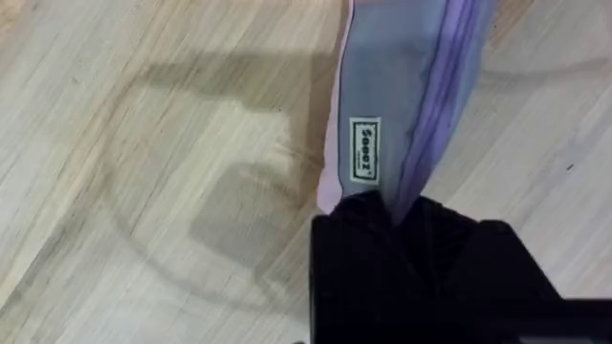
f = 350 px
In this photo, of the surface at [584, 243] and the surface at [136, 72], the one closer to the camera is the surface at [136, 72].
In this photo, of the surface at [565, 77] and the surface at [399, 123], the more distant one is the surface at [565, 77].
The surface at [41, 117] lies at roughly 23.8 centimeters from the camera.
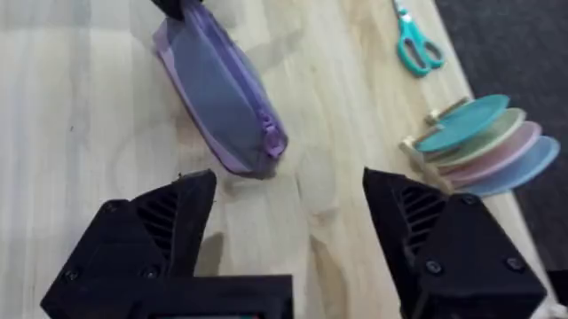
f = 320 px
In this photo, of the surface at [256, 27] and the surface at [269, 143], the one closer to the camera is the surface at [269, 143].
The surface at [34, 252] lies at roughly 31.2 centimeters from the camera.
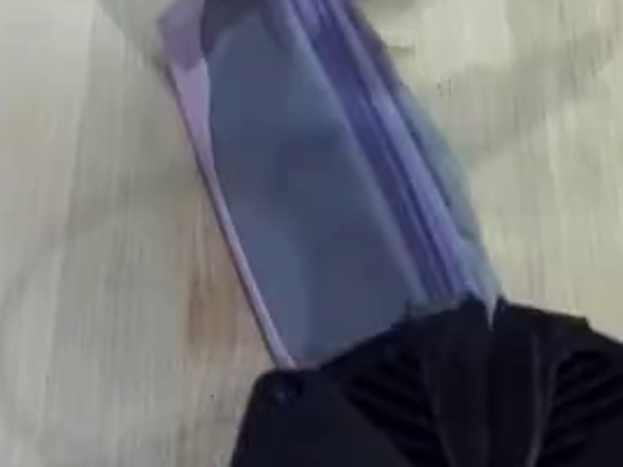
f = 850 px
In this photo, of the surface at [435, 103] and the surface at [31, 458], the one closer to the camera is the surface at [31, 458].
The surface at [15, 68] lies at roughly 37.6 centimeters from the camera.
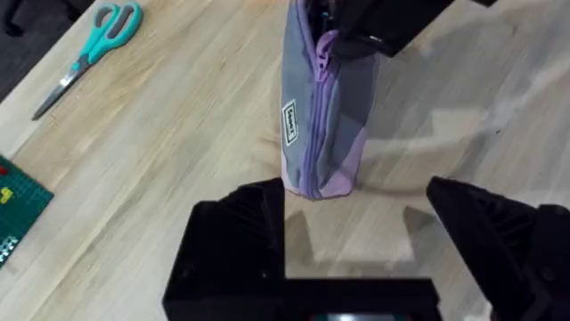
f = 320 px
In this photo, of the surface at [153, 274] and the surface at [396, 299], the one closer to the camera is the surface at [396, 299].
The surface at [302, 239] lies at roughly 31.3 centimeters from the camera.
